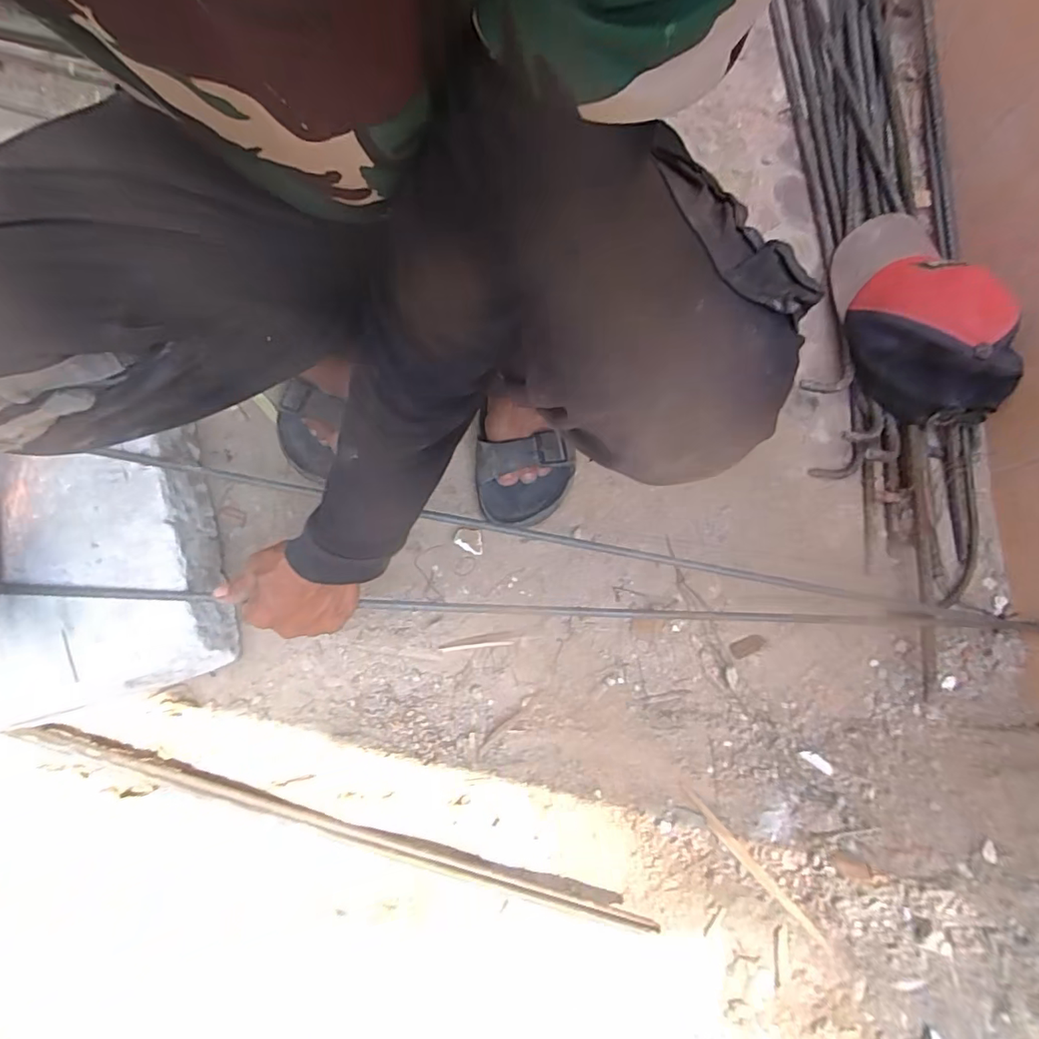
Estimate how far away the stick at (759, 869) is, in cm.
48.6
